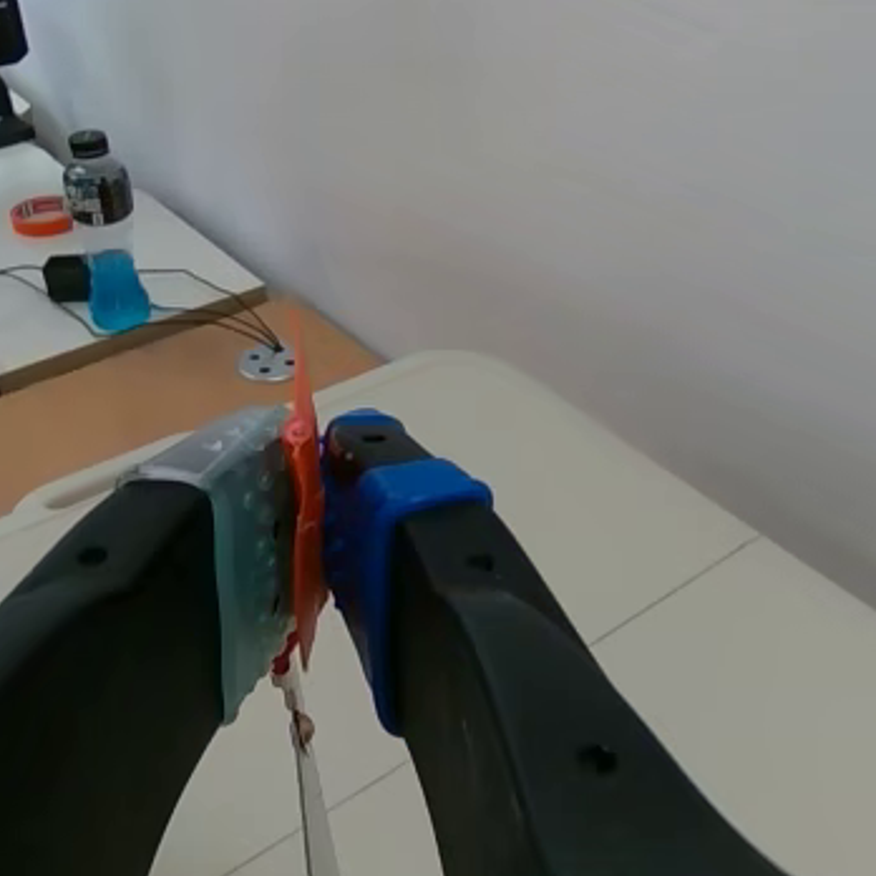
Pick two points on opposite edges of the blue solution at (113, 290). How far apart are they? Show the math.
Actual size ≈ 9.3 cm
Edges: (98, 252), (128, 329)
Size in pixels = √((128 − 98)² + (329 − 252)²) = 83 px
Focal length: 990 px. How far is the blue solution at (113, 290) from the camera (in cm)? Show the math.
Depth = focal length × actual size ÷ size in pixels = 990 × 9.3 ÷ 83 = 110.9 cm
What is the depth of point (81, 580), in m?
0.087
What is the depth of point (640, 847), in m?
0.059
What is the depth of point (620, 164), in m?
0.730
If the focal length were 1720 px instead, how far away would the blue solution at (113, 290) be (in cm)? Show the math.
Depth = focal length × actual size ÷ size in pixels = 1720 × 9.3 ÷ 83 = 192.7 cm
